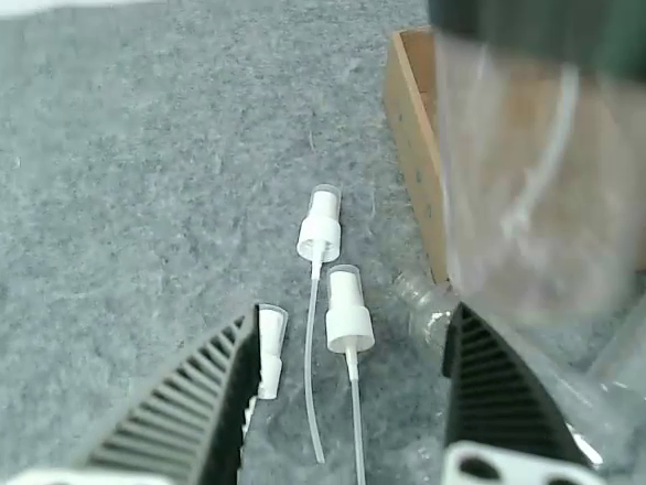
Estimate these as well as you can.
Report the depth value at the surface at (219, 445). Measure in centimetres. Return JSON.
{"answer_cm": 8.7}
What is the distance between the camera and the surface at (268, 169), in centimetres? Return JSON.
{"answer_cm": 27.7}
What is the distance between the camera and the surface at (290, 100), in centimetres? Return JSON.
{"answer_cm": 30.2}
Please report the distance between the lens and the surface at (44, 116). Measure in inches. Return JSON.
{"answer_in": 11.7}
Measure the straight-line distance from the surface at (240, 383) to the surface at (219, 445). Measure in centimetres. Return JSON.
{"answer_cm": 1.8}
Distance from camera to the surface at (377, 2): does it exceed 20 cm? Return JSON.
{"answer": true}
